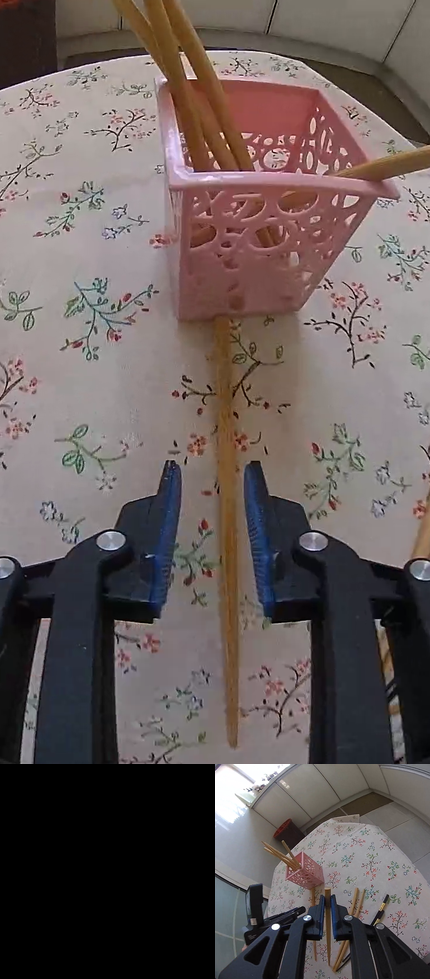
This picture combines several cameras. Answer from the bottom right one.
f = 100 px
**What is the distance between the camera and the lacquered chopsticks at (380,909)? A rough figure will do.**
roughly 189 millimeters

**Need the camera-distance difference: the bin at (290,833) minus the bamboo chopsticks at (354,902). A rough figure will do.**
roughly 686 millimeters

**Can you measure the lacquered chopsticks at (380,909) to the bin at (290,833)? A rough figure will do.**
roughly 977 millimeters

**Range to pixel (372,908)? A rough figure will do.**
roughly 207 millimeters

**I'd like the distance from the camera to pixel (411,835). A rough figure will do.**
roughly 430 millimeters

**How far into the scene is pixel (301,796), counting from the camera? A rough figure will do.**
roughly 849 millimeters

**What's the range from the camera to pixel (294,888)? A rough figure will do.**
roughly 409 millimeters

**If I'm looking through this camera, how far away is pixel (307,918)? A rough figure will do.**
roughly 75 millimeters

